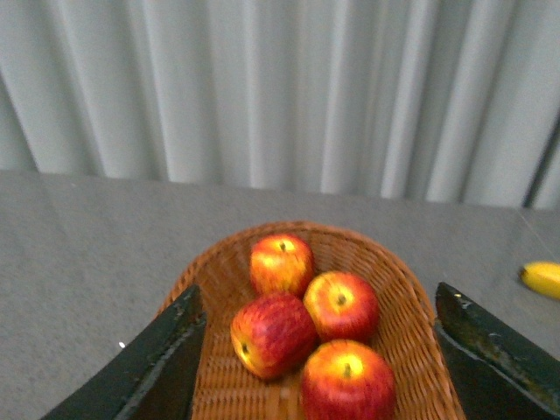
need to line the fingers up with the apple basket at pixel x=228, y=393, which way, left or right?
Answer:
left
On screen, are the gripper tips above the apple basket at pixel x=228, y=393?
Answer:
yes
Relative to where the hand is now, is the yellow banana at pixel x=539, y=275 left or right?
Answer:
right
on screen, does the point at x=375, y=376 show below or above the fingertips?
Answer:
below
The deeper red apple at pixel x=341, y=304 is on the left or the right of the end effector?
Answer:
right
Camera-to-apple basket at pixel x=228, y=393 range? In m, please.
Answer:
0.297 meters
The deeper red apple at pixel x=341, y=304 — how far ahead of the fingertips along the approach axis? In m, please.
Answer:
0.148 meters
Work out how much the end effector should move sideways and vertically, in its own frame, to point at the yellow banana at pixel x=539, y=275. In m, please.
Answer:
right 0.297 meters, down 0.195 meters
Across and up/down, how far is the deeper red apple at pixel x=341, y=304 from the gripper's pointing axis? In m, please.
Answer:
right 0.046 meters, down 0.150 meters
